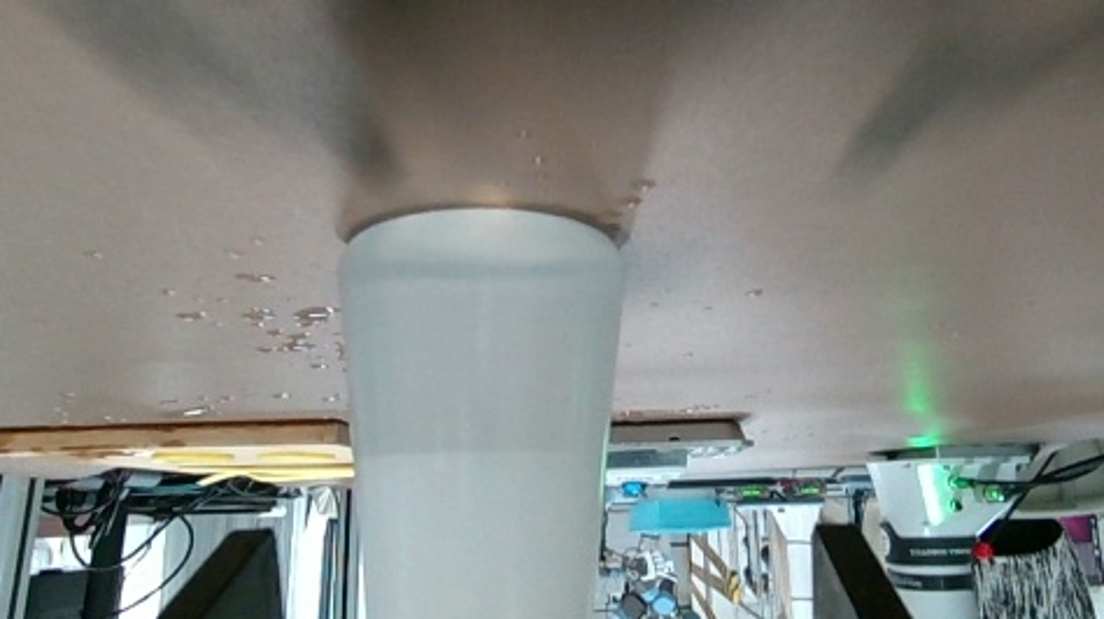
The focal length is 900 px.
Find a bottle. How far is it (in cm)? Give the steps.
Location: (485, 438)
Edges: (355, 485), (599, 485)
Size in the image = 599 - 355 = 244 px
Actual size ~ 5.5 cm
Depth = focal length * actual size / size in the image = 900 * 5.5 / 244 = 20.3 cm
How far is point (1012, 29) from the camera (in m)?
0.129
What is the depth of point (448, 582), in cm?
18.3
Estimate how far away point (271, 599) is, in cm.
14.5
